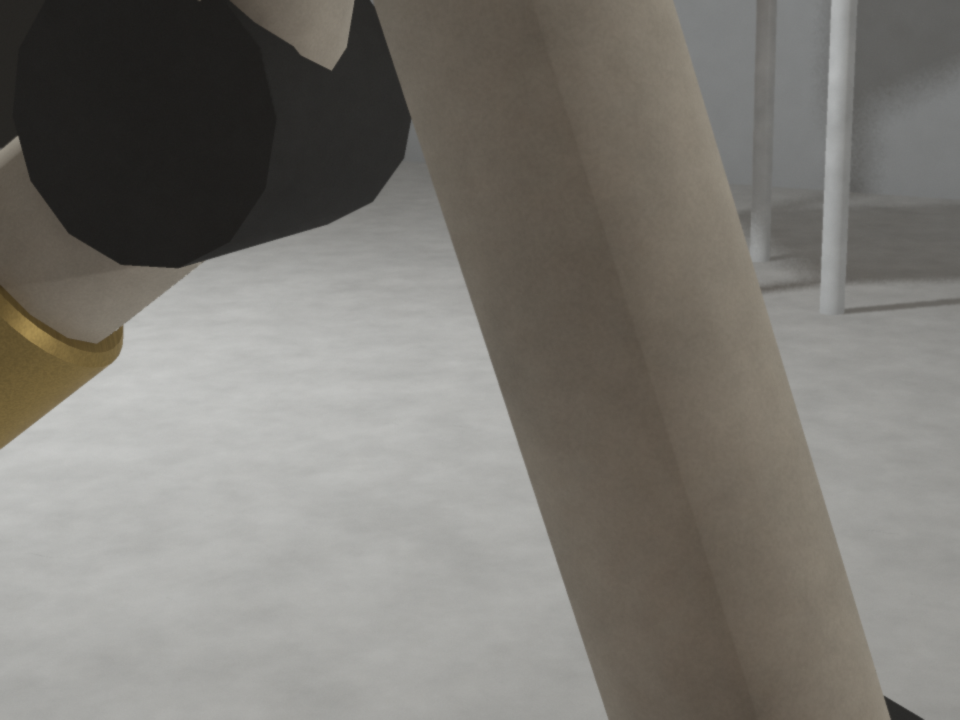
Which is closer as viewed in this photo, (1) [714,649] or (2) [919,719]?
(1) [714,649]

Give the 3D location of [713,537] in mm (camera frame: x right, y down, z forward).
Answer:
(45, 34, 261)

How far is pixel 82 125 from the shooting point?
33.8cm

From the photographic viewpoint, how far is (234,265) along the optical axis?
2025 mm

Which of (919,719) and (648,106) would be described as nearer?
(648,106)

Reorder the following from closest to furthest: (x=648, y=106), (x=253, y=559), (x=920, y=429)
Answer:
(x=648, y=106) → (x=253, y=559) → (x=920, y=429)

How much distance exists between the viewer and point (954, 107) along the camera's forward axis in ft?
8.48

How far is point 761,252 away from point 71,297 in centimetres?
168.0

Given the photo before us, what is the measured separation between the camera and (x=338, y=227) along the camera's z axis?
240.7cm

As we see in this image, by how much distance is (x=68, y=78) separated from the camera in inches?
13.25

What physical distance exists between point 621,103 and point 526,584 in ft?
1.99

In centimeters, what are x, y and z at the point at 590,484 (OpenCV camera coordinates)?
(2.1, 2.4, 26.5)

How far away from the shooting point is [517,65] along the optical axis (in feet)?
0.82

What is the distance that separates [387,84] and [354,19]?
0.02 m

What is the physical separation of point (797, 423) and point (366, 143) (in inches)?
5.92

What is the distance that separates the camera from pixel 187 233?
13.16 inches

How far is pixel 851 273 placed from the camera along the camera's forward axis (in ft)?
6.08

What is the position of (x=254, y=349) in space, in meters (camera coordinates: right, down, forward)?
(-0.243, -0.011, 1.474)

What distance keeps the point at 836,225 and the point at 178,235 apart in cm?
132.7

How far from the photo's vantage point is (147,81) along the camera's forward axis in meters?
0.33

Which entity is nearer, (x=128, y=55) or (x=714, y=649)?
(x=714, y=649)

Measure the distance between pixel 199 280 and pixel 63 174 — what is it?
158.9cm

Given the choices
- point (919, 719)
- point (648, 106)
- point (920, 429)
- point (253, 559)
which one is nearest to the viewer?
point (648, 106)
